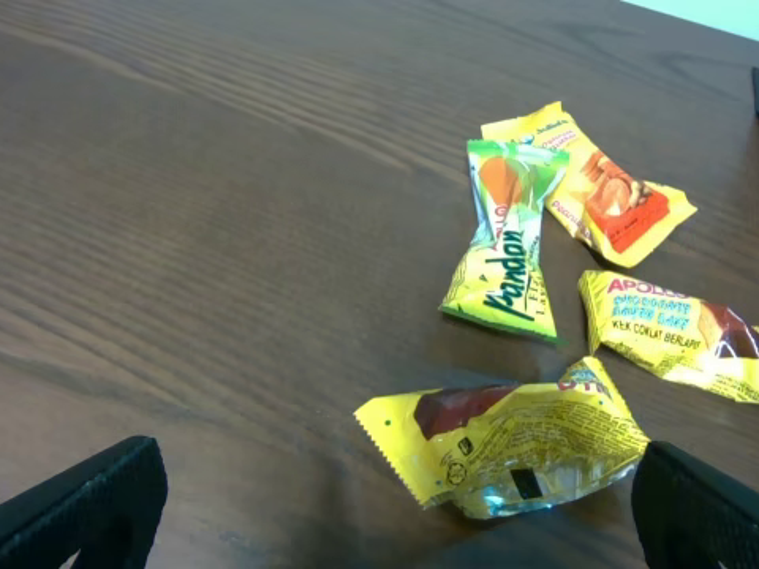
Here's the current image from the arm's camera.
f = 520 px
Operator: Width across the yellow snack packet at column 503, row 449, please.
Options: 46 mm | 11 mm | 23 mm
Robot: 46 mm
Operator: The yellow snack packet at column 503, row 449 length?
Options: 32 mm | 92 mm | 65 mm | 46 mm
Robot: 92 mm
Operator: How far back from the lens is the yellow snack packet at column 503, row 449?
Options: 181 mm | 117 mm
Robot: 181 mm
